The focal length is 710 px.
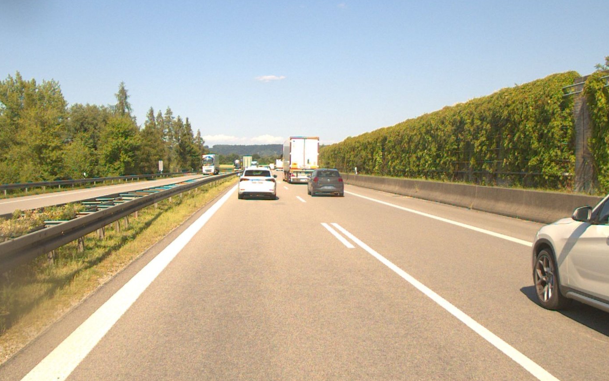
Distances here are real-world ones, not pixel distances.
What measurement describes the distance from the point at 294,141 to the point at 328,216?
41.8 m

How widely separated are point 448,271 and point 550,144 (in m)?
16.6

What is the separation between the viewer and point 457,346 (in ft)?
20.2

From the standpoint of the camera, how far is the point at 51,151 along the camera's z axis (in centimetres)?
5721

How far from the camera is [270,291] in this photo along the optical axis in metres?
8.55

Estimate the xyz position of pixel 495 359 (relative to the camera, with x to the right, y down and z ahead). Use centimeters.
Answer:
(151, 127, 581)

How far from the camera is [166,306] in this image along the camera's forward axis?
7560mm

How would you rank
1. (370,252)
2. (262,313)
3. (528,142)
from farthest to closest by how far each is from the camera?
(528,142) > (370,252) > (262,313)

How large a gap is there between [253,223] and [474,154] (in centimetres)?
1900

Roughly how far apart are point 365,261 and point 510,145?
20.2m

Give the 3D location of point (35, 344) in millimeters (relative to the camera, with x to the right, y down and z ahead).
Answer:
(-2243, 1223, 5871)

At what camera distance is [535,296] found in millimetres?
8634

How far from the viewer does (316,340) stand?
628 cm

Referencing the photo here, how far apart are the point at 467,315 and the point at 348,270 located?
3.12 m

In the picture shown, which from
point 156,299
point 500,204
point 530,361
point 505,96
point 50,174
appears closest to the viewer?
point 530,361

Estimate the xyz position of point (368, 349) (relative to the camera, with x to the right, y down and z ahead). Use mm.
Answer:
(534, 1265, 6036)

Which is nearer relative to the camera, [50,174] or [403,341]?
[403,341]

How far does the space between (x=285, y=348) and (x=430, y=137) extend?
37.2 m

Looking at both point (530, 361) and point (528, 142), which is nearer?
point (530, 361)

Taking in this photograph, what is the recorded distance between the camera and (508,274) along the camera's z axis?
10.3m

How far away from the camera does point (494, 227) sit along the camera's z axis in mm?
18550

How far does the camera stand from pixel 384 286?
29.8ft

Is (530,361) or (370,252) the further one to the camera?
(370,252)
